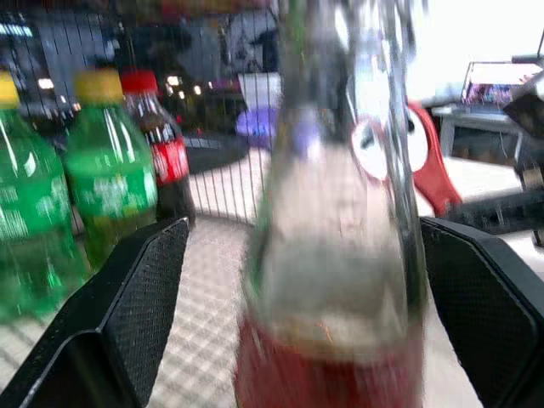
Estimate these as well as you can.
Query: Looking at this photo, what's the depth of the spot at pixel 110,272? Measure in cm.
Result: Looks like 6.7 centimetres.
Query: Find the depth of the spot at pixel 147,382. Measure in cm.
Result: I'd estimate 7.0 centimetres.
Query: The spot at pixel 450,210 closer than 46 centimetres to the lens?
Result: yes
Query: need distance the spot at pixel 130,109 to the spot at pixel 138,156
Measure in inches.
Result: approx 2.6 inches
